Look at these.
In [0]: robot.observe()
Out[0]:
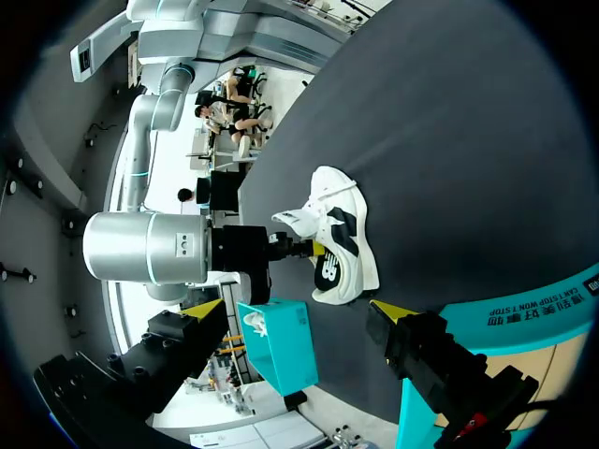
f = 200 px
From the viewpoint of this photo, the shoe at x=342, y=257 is 32.9 cm away.
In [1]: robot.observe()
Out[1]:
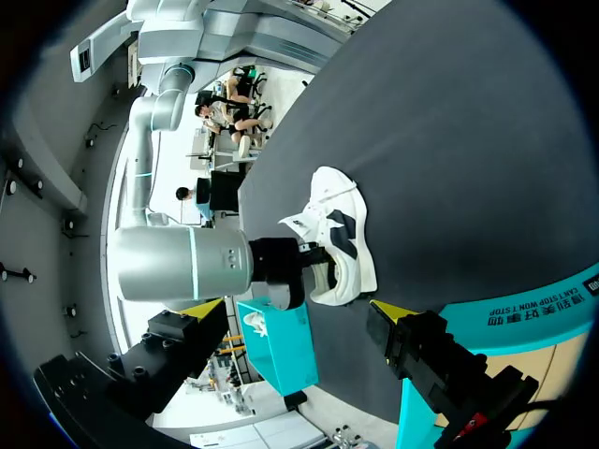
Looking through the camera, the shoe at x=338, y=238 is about 34.2 cm away.
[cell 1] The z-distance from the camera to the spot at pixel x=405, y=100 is 26.2 cm.
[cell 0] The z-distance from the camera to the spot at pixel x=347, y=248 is 33.6 cm.
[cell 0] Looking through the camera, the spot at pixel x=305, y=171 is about 55.5 cm away.
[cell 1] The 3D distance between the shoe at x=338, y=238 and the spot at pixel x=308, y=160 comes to 29.2 cm.
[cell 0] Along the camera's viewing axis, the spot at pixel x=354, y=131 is 38.1 cm out.
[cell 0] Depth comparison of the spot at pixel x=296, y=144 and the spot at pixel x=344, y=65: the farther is the spot at pixel x=296, y=144.
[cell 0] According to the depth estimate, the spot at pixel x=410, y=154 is 27.8 cm from the camera.
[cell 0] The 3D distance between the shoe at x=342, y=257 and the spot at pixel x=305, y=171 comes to 31.7 cm.
